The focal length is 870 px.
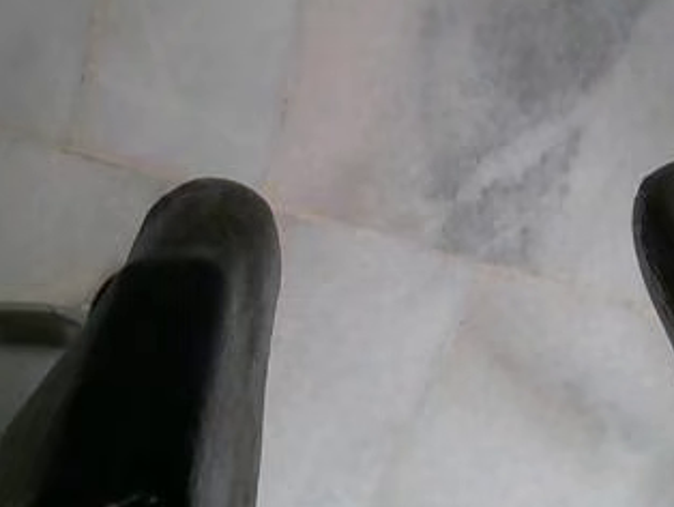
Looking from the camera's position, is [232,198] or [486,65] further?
[486,65]

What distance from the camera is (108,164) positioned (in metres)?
0.627

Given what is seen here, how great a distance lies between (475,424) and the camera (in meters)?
0.653

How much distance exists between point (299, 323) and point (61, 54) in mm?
259

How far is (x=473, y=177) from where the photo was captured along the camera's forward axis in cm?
64.2

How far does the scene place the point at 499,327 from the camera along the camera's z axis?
2.131ft

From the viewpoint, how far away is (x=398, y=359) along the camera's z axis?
0.648 meters

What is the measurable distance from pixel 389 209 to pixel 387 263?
0.039 m

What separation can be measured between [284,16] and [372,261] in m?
0.191

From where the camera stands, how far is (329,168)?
63.6 cm

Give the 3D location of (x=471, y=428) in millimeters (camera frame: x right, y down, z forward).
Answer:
(100, 128, 653)

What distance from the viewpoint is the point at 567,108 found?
2.110 ft

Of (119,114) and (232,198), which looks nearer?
(232,198)

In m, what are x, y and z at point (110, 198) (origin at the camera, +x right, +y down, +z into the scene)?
(-0.162, -0.040, 0.629)

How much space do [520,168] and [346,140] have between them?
132mm

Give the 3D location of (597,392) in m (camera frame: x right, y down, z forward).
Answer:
(0.195, 0.102, 0.656)

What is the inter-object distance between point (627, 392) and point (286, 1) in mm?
387

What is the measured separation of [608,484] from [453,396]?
0.135m

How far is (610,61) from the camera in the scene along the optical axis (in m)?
0.644

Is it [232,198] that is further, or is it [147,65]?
[147,65]

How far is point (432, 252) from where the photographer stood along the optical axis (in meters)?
0.644
